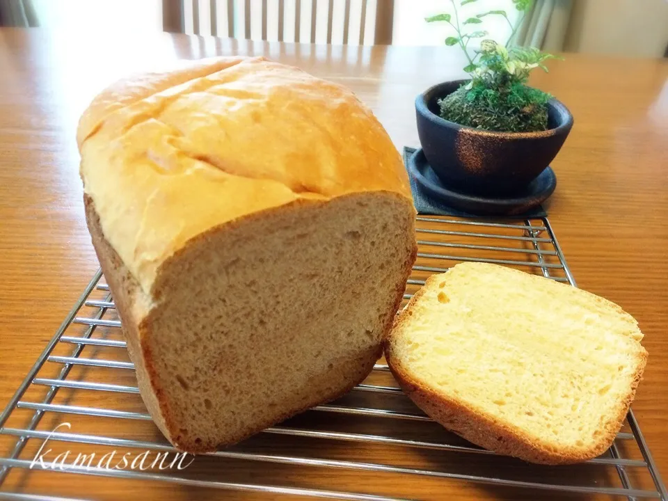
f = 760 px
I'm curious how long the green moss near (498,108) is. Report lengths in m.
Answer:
0.067 m
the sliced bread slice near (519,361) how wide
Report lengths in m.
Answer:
0.116 m
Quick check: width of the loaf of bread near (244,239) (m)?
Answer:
0.131 m
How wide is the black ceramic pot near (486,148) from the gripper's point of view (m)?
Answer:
0.086 m
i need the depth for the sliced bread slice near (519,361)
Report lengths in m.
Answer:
0.354 m
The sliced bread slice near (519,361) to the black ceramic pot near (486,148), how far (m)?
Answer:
0.159 m
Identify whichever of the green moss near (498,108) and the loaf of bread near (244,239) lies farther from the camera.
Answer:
the green moss
